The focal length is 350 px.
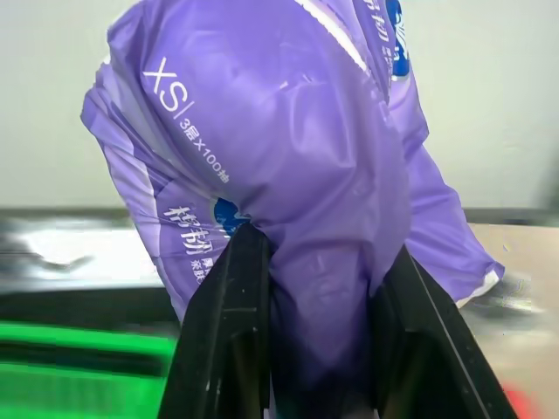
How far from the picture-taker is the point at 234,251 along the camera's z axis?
73 millimetres

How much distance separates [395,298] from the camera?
0.062 meters

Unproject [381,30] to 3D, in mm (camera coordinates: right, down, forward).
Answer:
(30, -53, 100)

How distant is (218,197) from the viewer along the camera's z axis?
89 mm

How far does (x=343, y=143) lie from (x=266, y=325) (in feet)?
0.118

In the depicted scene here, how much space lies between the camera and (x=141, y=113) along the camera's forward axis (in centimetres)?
8.4

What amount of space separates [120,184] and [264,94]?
0.220 ft

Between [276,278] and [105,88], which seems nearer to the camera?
[276,278]

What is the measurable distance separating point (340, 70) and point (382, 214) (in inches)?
1.20

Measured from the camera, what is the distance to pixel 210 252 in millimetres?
103

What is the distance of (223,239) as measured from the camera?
0.099m

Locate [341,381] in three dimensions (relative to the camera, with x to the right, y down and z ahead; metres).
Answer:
(0.012, 0.033, 0.066)

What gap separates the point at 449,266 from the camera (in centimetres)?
10.5

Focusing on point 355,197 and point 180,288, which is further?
point 180,288

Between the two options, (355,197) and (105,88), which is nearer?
(355,197)

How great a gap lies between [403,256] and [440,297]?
10 mm

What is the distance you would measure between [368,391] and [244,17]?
0.265 feet

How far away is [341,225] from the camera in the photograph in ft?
0.214

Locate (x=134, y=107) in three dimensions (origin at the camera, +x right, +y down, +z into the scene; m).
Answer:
(-0.036, -0.026, 0.085)

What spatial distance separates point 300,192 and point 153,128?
0.043 meters

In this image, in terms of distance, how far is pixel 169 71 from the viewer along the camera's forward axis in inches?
2.84
